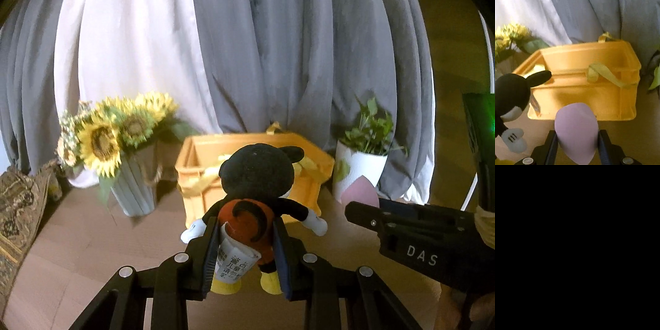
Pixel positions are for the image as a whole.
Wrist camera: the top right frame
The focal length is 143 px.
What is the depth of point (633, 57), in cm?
28.2
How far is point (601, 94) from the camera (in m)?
0.303
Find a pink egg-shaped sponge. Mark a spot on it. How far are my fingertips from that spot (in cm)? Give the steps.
Where the fingertips would meet: at (578, 134), depth: about 12.9 cm
Pink egg-shaped sponge: at (576, 129), depth: about 10.4 cm
Ahead = object depth - fingertip depth = 10.4 - 12.9 = -2.5 cm
Right of the fingertips: about -0.2 cm
Down from the fingertips: about -1.1 cm
Distance = sqrt(ahead^2 + right^2 + down^2) = sqrt((-2.5)^2 + (-0.2)^2 + (-1.1)^2) = 2.7 cm
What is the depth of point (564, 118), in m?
0.108
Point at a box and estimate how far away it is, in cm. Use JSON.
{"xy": [598, 84], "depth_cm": 28.0}
